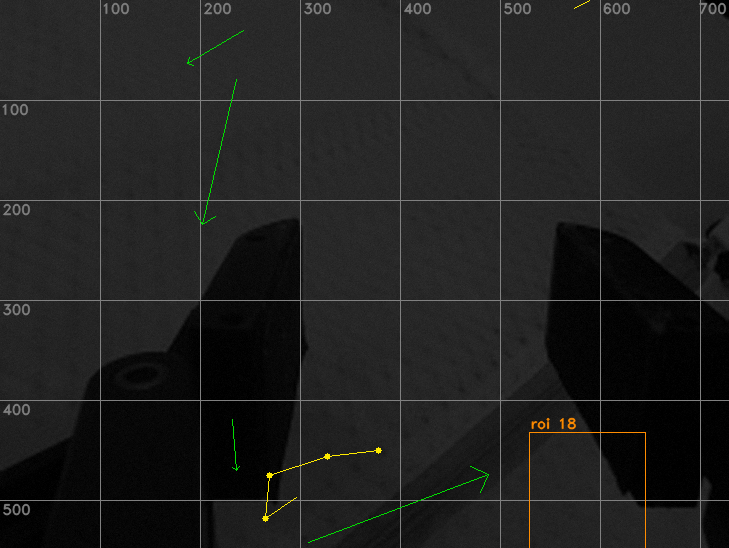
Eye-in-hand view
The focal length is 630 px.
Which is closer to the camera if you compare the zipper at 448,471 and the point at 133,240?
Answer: the zipper at 448,471
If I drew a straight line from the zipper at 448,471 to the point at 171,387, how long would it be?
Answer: 90mm
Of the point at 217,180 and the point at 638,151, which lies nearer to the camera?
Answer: the point at 217,180
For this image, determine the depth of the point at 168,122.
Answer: 192mm
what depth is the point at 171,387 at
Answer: 70mm
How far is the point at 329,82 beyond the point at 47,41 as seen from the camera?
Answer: 31mm
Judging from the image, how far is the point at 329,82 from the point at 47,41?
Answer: 93mm
